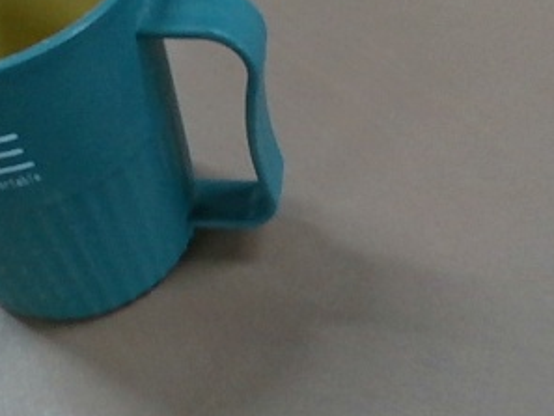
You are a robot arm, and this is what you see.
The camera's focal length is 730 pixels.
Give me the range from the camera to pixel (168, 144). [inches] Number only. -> 7.7
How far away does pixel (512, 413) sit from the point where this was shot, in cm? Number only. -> 18.7
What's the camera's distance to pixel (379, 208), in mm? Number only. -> 234
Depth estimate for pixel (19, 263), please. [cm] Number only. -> 19.1
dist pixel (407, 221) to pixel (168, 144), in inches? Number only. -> 3.2
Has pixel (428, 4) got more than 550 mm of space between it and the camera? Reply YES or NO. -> NO
